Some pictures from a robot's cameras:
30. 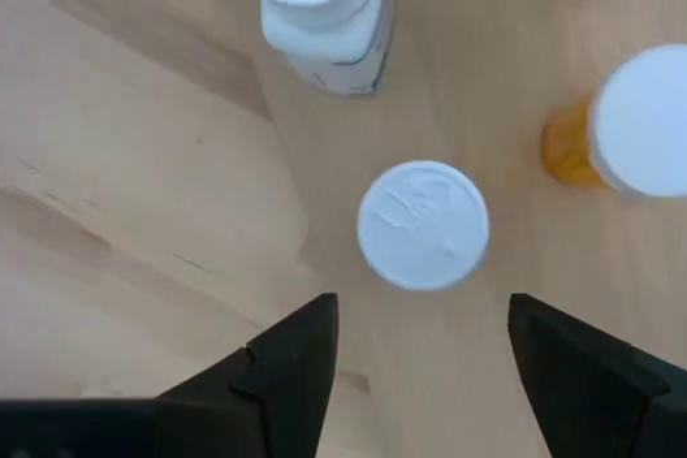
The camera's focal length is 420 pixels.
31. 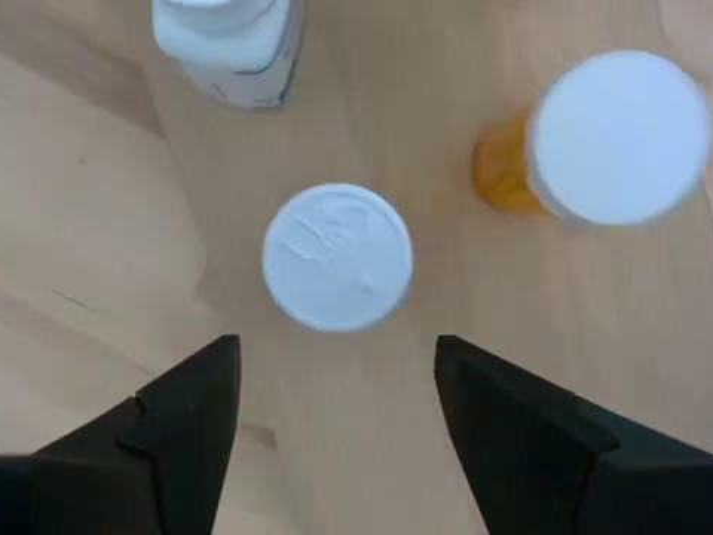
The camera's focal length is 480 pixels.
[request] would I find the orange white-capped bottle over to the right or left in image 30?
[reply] Right
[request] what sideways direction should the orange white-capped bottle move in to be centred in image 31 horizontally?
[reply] Left
